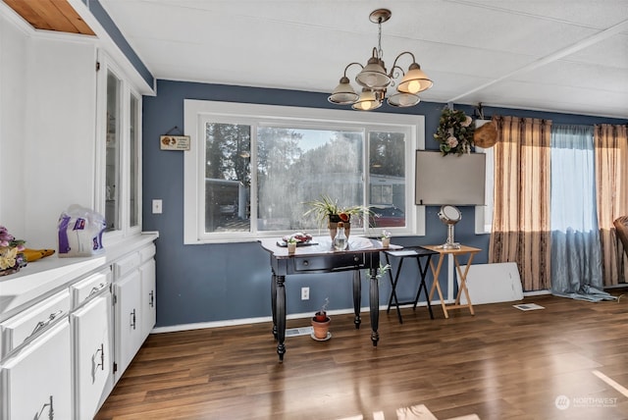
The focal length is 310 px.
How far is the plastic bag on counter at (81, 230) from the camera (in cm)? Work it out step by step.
Opposite edges: (78, 204), (78, 256)
Actual span ≈ 28.1 cm
Apparent span = 256 − 204 = 52 px
Depth = focal length × actual span / apparent span = 310 × 28.1 / 52 = 167.5 cm
